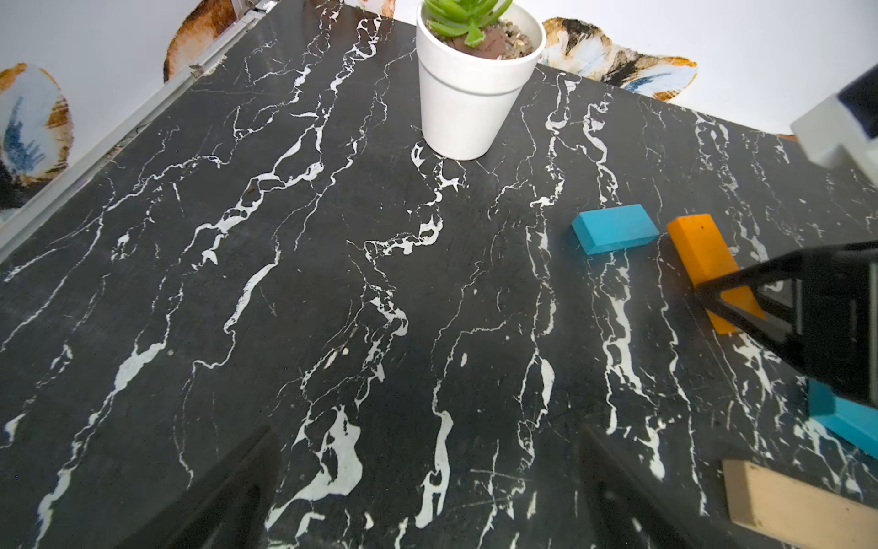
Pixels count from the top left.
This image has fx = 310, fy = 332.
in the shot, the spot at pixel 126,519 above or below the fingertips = below
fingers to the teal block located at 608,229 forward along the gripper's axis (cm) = 16.3
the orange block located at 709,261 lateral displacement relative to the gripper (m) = right by 0.197
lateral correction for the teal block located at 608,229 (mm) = right by 139
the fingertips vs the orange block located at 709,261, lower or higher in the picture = lower
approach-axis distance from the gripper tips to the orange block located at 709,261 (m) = 0.133
